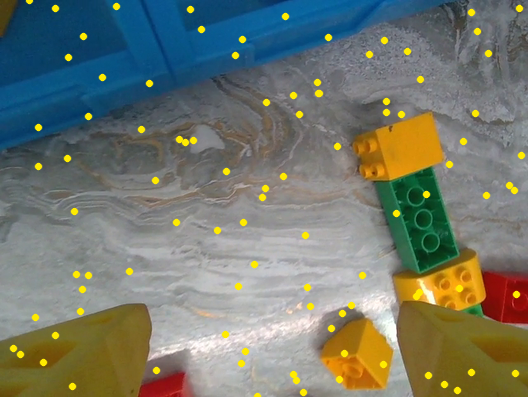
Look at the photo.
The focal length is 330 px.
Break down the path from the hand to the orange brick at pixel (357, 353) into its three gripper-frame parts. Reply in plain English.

Roughly 52 millimeters to the right, 98 millimeters down and 69 millimeters forward.

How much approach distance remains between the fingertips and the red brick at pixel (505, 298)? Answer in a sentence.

The red brick at pixel (505, 298) is 105 millimeters ahead.

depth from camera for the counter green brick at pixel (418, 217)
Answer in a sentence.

Its depth is about 216 millimeters.

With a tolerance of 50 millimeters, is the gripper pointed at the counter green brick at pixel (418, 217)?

no

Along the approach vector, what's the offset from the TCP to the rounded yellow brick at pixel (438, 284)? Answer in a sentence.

I'd say 100 millimeters.

